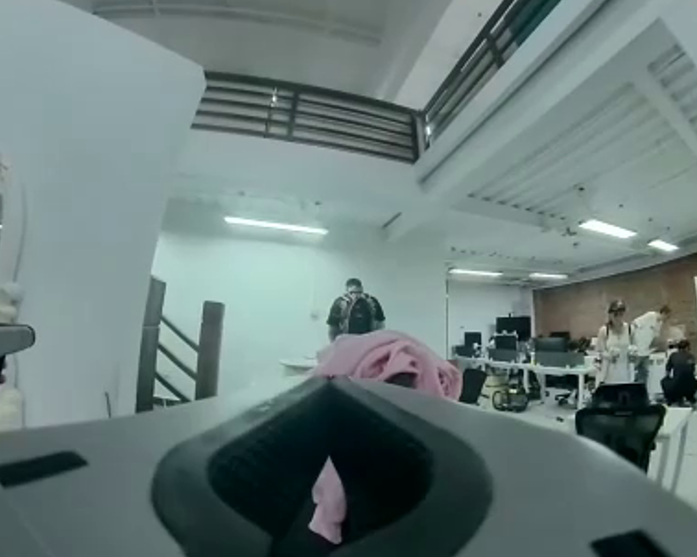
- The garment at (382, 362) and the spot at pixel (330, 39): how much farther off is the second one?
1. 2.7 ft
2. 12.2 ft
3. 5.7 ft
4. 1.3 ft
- 2. 12.2 ft
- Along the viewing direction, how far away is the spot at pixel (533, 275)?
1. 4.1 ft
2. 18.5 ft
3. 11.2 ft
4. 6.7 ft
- 2. 18.5 ft
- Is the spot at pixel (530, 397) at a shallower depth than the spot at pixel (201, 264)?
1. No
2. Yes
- 1. No
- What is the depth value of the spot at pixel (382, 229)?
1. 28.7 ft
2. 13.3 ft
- 2. 13.3 ft
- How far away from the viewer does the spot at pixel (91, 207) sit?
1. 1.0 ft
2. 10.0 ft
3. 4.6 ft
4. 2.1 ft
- 4. 2.1 ft
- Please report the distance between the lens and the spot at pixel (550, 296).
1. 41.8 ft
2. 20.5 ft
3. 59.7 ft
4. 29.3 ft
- 2. 20.5 ft
